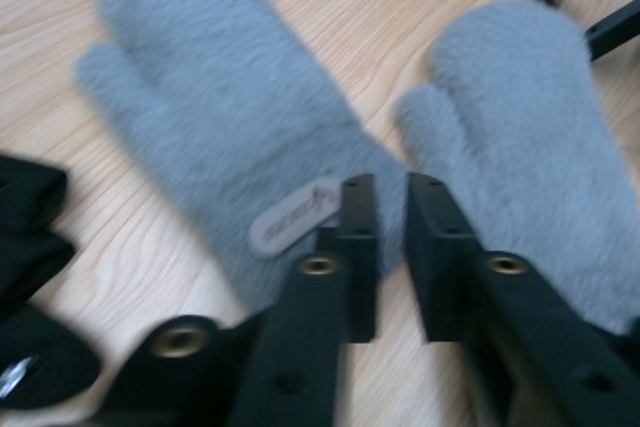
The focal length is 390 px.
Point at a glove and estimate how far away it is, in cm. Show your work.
Location: (219, 100)
Edge pixels: (167, 195), (324, 73)
Span in the image = sqrt((324 - 167)**2 + (195 - 73)**2) = 199 px
Physical span ~ 9.3 cm
Distance from the camera = focal length * physical span / span in the image = 390 * 9.3 / 199 = 18.2 cm
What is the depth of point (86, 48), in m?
0.20
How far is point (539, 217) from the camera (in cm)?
14.7
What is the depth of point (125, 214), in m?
0.16
